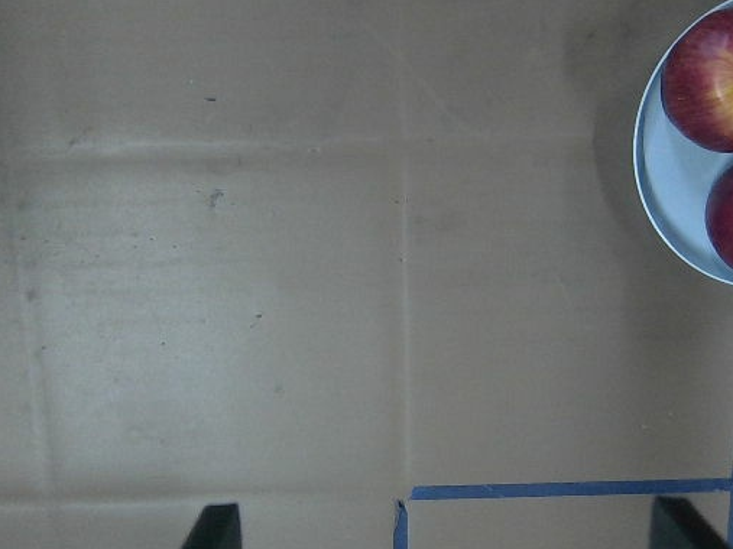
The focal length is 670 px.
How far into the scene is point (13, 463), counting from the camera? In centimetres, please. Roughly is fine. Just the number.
46
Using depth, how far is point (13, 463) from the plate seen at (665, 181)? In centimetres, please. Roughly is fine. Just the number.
47
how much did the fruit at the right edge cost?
can't tell from the photo
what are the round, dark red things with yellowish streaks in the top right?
apples
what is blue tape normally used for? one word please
marking
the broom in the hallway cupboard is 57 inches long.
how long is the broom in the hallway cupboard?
57 inches
